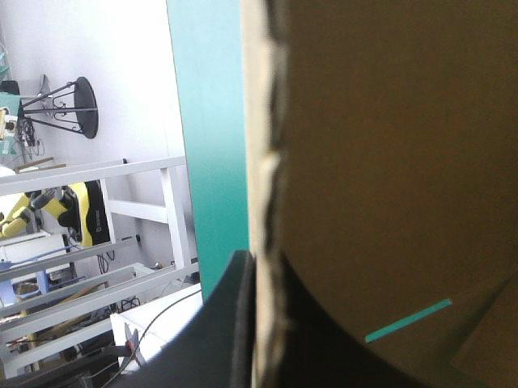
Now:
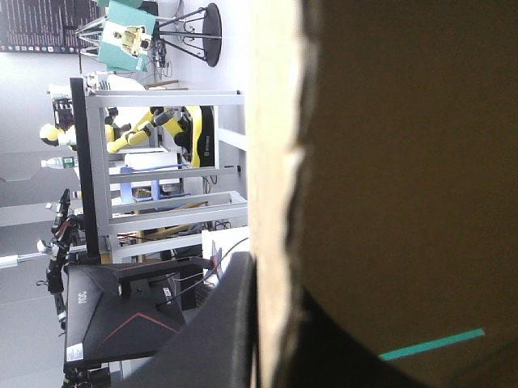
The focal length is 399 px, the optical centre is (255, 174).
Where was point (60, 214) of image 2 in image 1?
out of view
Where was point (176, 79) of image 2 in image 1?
[50, 156]
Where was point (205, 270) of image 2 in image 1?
[122, 358]
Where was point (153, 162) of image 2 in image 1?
[35, 250]
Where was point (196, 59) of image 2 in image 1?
[71, 133]
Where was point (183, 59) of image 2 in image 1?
[56, 135]
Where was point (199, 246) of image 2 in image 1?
[108, 333]
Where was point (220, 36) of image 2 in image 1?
[95, 108]
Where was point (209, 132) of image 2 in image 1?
[98, 205]
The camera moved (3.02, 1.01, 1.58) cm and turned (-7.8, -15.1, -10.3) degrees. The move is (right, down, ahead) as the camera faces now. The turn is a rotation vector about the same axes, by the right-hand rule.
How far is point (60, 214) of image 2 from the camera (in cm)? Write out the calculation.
Same point in image 1: out of view, so can't triangulate
Depth by eye ≈ 216.2 cm
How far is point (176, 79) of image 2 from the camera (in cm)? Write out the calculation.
Same point in image 1: (50, 156)
Lens distortion: small
With the camera's turn undone = (50, 156) rotated by (7.8, 15.1, 10.3) degrees = (177, 80)
Shift in x = 177 - 176 = 1 px, too small to triangulate
Depth by eye ≈ 479.4 cm
